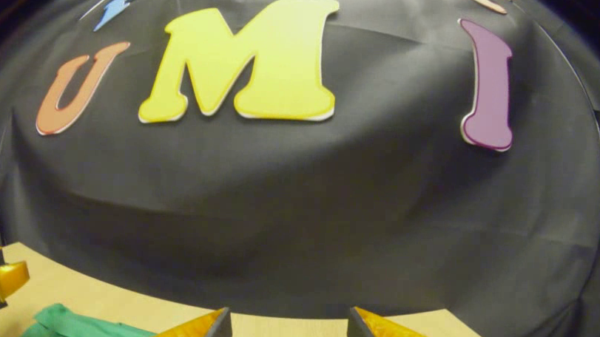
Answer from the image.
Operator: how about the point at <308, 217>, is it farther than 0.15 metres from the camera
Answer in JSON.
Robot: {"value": true}
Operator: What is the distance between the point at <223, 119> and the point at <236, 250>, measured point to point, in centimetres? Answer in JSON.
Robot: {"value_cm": 22.3}
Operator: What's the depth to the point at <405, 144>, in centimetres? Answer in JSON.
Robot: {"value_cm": 31.8}
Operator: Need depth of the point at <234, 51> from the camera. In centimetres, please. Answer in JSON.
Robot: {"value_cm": 34.4}
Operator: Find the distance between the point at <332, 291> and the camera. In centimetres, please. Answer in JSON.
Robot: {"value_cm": 32.3}
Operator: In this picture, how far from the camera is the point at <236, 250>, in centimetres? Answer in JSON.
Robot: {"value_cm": 32.4}
